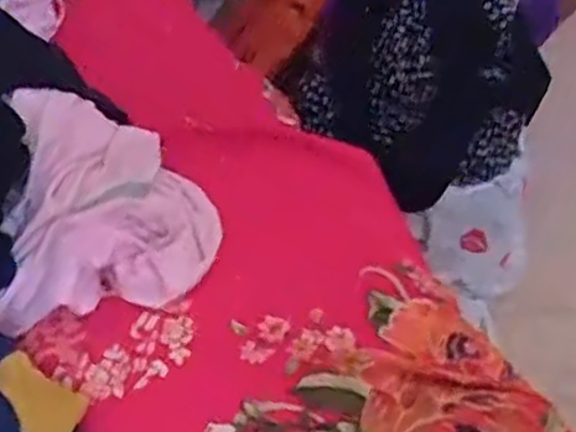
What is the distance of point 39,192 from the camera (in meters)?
0.68

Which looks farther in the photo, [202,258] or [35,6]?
[35,6]

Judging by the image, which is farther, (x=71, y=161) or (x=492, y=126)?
(x=492, y=126)

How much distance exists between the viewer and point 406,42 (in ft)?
3.51

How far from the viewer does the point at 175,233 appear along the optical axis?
2.207ft

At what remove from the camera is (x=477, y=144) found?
112.2 centimetres

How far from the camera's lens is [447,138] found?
3.751 ft

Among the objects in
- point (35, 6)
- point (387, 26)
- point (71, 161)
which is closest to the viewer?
point (71, 161)

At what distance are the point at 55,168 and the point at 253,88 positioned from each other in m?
0.24

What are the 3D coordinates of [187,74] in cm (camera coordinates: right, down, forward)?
(-9.2, -13.2, 81.4)

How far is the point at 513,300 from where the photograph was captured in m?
1.32

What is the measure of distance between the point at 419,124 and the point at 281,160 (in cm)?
41.2

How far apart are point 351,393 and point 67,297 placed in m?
0.22

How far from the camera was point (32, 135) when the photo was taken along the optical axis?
2.264 feet

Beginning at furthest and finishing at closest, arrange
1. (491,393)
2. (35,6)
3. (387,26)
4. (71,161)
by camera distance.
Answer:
(387,26) > (35,6) > (71,161) > (491,393)

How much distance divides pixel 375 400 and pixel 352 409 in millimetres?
18

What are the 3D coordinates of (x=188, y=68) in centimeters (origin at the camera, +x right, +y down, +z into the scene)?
(-9.2, -13.9, 82.2)

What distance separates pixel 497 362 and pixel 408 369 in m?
0.07

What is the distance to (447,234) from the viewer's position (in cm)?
119.1

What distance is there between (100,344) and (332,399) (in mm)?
172

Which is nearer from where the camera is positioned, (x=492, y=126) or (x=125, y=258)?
(x=125, y=258)

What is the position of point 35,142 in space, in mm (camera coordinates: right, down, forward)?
(-196, -57, 691)

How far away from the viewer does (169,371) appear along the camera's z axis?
61.1 cm
